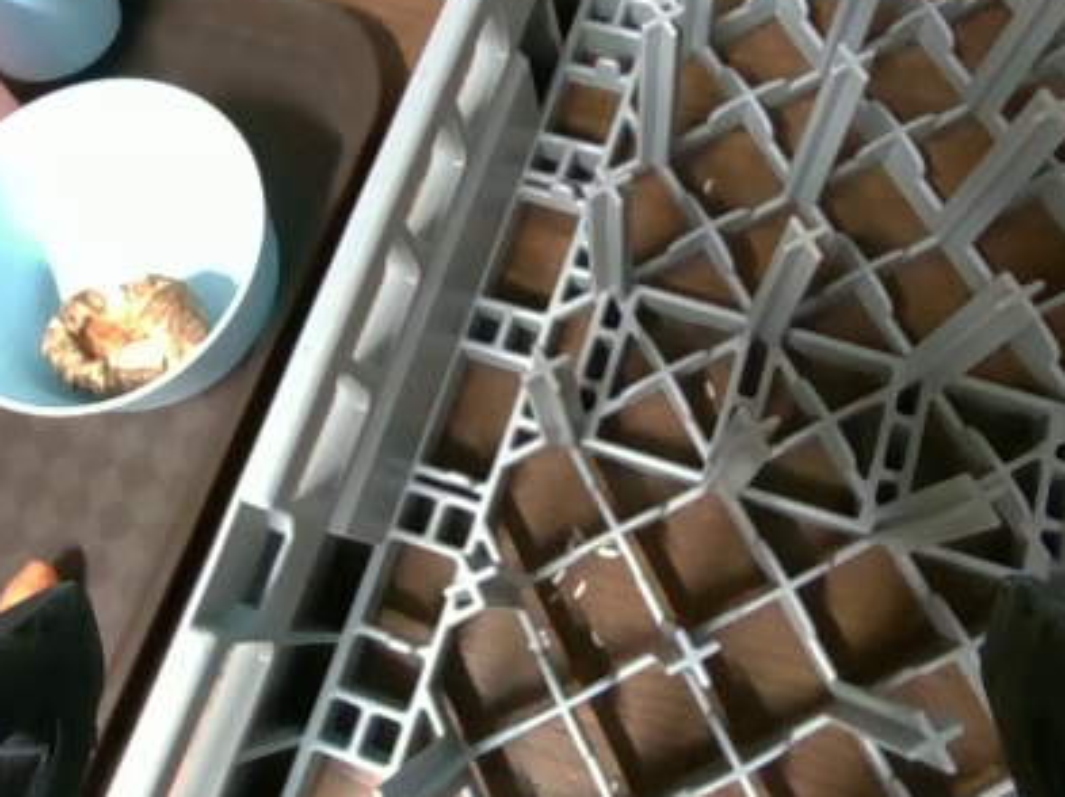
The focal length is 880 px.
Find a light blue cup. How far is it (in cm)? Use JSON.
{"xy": [107, 193], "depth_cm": 32.6}
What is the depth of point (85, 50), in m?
0.35
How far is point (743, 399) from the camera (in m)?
0.29
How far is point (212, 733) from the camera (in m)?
0.22
